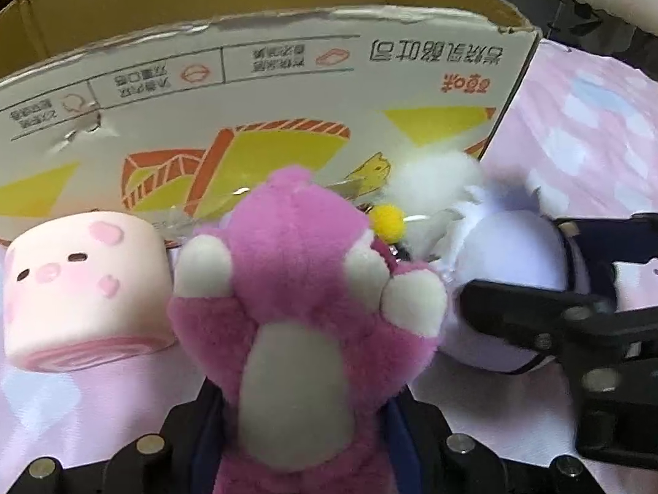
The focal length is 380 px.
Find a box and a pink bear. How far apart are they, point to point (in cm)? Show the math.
Box: at (154, 80), depth ≈ 9.6 cm
Pink bear: at (294, 310), depth ≈ 9.5 cm
Gap across the image ≈ 7.8 cm
Depth gap = 9.6 − 9.5 = 0.1 cm
Straight-line distance = √(gap across the image² + depth gap²) = √(7.8² + 0.1²) = 7.8 cm
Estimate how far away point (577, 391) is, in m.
0.07
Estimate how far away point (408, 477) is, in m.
0.08
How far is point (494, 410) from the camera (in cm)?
14.1
